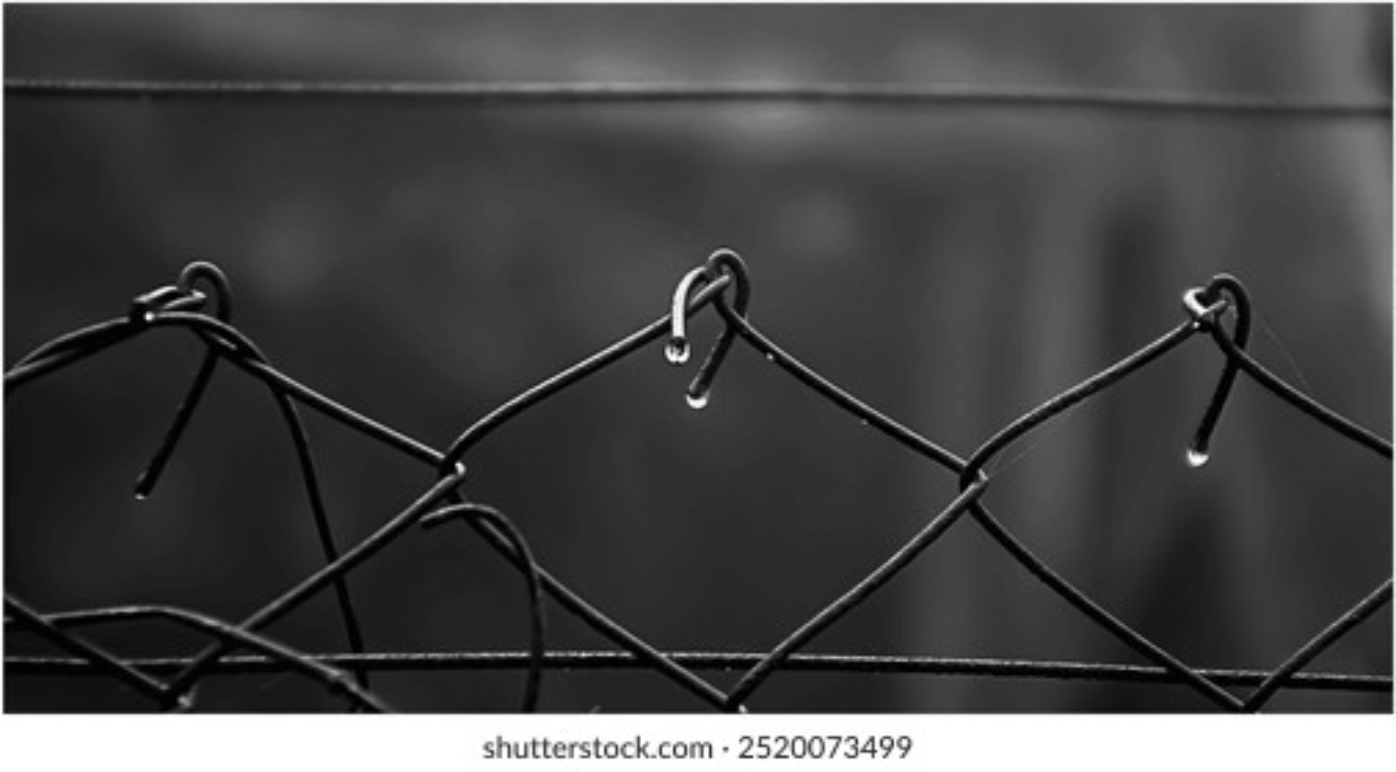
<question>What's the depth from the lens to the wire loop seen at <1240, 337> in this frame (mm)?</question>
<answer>316 mm</answer>
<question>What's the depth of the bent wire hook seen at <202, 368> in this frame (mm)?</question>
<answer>311 mm</answer>
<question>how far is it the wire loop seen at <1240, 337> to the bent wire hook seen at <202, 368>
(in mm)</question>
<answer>147 mm</answer>
